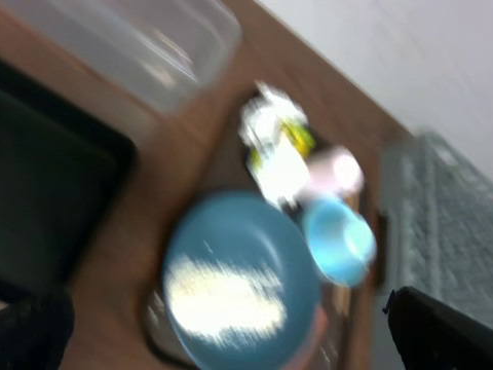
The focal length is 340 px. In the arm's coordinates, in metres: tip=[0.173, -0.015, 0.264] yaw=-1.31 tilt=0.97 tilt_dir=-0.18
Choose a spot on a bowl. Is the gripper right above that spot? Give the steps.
Bowl: pixel (340, 242)
Going straight down, the gripper lands at: (71, 313)
Offset right in the image ≈ 0.287 m
Offset up in the image ≈ 0.090 m
Image right, in the arm's axes = (cos(yaw), sin(yaw)) = (cos(-1.31), sin(-1.31)) = (0.258, -0.966)
Image up, in the arm's axes = (-sin(yaw), cos(yaw)) = (0.966, 0.258)
Move = offset right · image right + offset up · image up = 0.287 · (0.258, -0.966) + 0.090 · (0.966, 0.258) = (0.161, -0.254) m
New position = tip + move = (0.173, -0.015) + (0.161, -0.254) = (0.334, -0.269) m
Distance to move = √(0.161² + (-0.254)²) = 0.301 m
Lined up (within 0.02 m)? 0.301 ≥ 0.02, so no
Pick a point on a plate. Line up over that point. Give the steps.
Plate: pixel (243, 278)
Going straight down, the gripper lands at: (71, 313)
Offset right in the image ≈ 0.187 m
Offset up in the image ≈ 0.046 m
Image right, in the arm's axes = (cos(yaw), sin(yaw)) = (cos(-1.31), sin(-1.31)) = (0.258, -0.966)
Image up, in the arm's axes = (-sin(yaw), cos(yaw)) = (0.966, 0.258)
Move = offset right · image right + offset up · image up = 0.187 · (0.258, -0.966) + 0.046 · (0.966, 0.258) = (0.093, -0.169) m
New position = tip + move = (0.173, -0.015) + (0.093, -0.169) = (0.266, -0.184) m
Distance to move = √(0.093² + (-0.169)²) = 0.193 m
Lined up before the move (within 0.02 m)? 0.193 ≥ 0.02, so no
